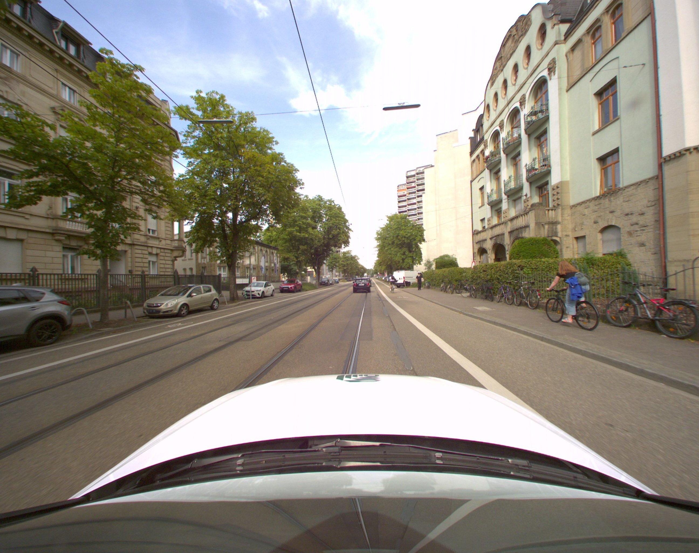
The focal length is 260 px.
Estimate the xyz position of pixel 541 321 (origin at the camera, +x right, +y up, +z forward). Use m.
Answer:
(5.35, -1.32, 7.49)

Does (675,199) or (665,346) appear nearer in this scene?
(665,346)

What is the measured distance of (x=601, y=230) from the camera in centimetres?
1387

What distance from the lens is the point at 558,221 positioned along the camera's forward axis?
52.2ft

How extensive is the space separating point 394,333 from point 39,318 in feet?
31.3

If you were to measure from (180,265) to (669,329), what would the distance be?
49.0 meters

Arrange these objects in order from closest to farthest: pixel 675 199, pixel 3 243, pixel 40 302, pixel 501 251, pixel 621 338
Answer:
pixel 621 338 < pixel 40 302 < pixel 675 199 < pixel 3 243 < pixel 501 251

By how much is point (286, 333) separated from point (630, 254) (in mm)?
15874

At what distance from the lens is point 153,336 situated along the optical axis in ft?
25.1

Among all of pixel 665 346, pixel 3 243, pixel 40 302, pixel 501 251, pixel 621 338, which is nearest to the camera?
pixel 665 346

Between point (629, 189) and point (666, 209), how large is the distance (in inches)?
84.1

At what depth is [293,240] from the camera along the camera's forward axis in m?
35.9

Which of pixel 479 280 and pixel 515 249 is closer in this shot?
pixel 515 249

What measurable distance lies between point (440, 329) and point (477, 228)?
84.9 ft

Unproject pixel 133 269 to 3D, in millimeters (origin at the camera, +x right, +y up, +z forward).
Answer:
(-18376, 427, 21765)

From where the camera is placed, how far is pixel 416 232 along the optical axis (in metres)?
43.4

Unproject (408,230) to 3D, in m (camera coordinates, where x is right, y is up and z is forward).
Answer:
(9.09, 7.29, 43.58)

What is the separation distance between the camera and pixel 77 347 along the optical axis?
693cm

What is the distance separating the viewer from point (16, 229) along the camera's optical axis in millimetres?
14640

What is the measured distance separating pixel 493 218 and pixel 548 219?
30.5 feet

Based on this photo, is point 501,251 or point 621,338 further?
point 501,251

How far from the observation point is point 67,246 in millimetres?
17291

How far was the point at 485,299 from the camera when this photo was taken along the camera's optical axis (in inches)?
543
